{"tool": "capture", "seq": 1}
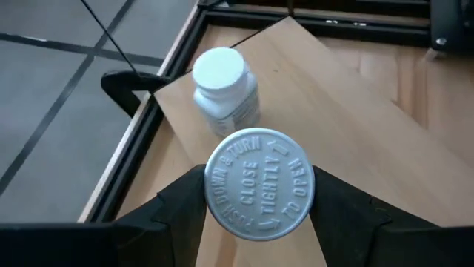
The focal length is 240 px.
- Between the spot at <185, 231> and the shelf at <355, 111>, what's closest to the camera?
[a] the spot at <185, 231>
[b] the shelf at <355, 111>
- [a] the spot at <185, 231>
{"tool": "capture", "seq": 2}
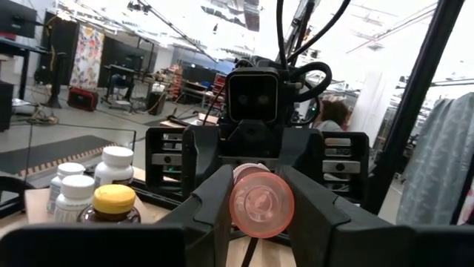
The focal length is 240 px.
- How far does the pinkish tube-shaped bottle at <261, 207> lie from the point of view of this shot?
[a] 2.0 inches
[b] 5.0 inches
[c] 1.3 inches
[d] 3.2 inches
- [d] 3.2 inches
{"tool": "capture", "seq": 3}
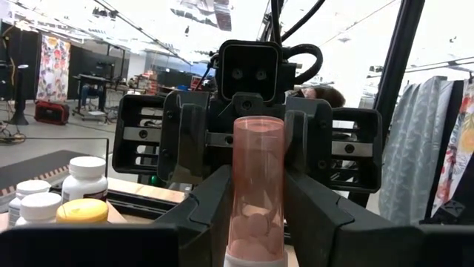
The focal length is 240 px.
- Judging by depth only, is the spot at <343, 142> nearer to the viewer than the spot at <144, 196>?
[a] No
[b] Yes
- [b] Yes
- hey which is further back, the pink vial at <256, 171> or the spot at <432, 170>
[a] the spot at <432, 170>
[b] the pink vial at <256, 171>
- [a] the spot at <432, 170>
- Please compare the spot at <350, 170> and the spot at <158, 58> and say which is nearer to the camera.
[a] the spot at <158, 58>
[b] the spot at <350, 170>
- [b] the spot at <350, 170>
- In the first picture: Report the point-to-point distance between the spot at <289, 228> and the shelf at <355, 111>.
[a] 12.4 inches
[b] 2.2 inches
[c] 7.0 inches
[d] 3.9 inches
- [c] 7.0 inches
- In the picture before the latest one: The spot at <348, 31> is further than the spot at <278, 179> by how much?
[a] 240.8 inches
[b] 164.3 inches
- [b] 164.3 inches
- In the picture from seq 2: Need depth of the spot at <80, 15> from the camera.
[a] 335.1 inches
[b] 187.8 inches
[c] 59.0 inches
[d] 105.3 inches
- [b] 187.8 inches
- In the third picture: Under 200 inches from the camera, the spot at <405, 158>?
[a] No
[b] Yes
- [b] Yes
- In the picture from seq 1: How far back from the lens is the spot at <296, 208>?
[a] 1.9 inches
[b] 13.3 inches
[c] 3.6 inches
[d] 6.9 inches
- [c] 3.6 inches
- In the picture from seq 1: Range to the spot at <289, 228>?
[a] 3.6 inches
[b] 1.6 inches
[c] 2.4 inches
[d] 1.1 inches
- [a] 3.6 inches
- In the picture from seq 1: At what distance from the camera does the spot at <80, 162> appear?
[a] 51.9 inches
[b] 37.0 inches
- [a] 51.9 inches
